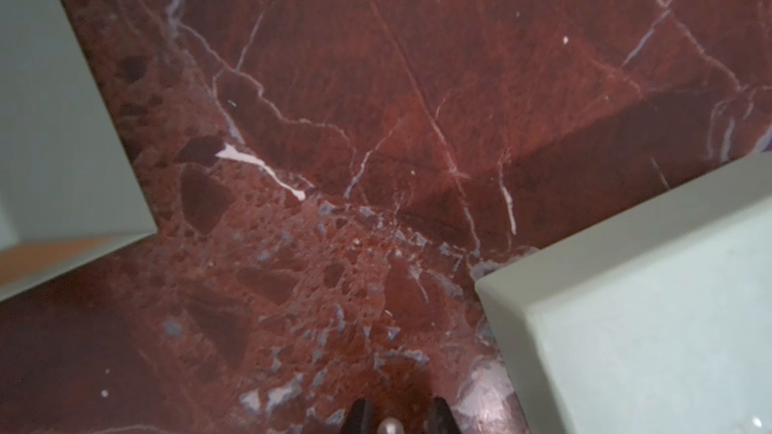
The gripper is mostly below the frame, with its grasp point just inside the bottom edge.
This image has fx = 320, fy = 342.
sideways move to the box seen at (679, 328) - right 5.5 cm
